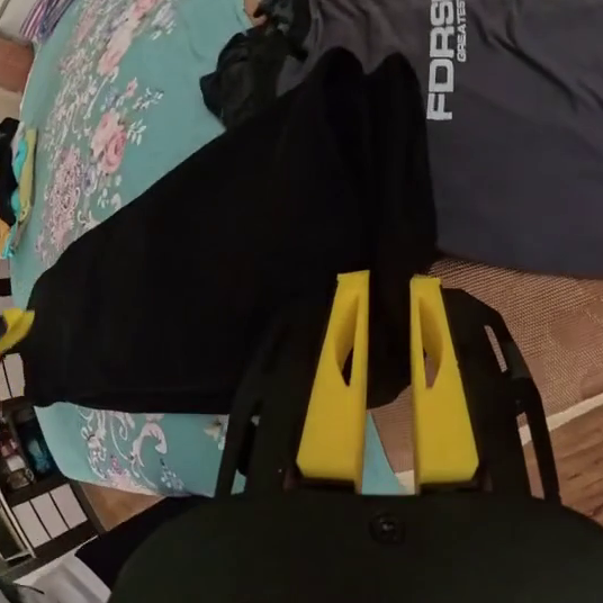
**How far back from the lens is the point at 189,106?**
approximately 48.7 cm

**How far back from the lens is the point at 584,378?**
approximately 22.4 cm

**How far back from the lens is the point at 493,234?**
approximately 27.0 cm

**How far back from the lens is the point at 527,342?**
approximately 25.7 cm

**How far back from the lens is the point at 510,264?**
approximately 26.3 cm

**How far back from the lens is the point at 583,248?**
approximately 22.2 cm

